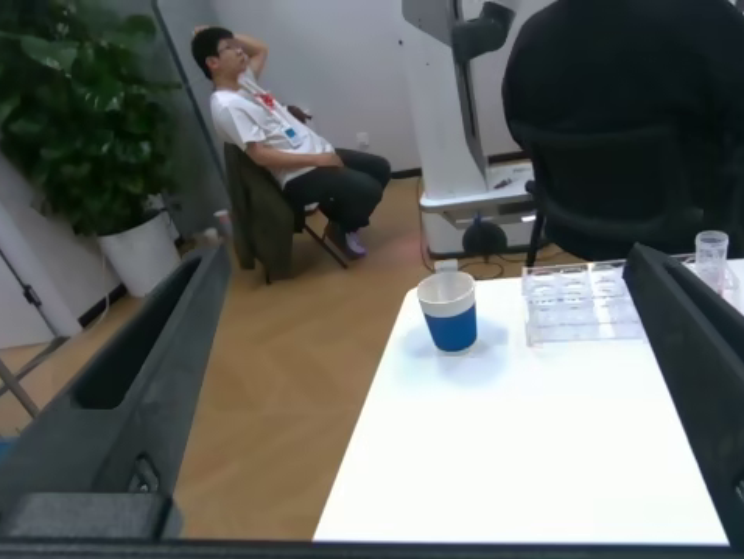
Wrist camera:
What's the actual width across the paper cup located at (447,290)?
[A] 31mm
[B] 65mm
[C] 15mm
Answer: [B] 65mm
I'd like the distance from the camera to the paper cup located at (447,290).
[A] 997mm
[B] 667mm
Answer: [B] 667mm
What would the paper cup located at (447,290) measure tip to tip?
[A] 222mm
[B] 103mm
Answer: [B] 103mm
